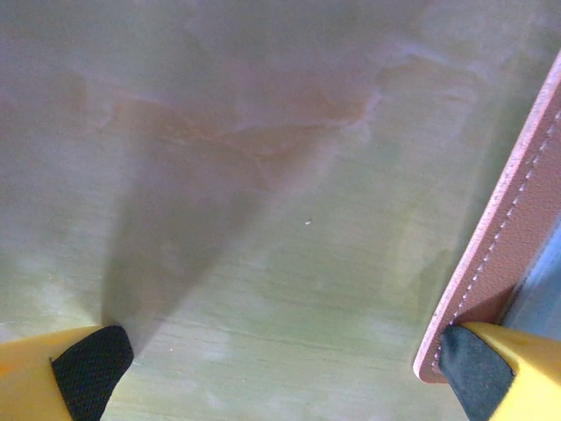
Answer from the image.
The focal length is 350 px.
i need the depth for the surface at column 468, row 67 6.2 centimetres.
How far from the camera would you say the surface at column 508, row 314 is? 8.4 centimetres.
In terms of depth, which comes first from the camera: the surface at column 530, row 327 or the surface at column 213, row 58? The surface at column 213, row 58.
I'd like to know the distance between the surface at column 213, row 58 and the surface at column 435, row 98. 4.2 centimetres.
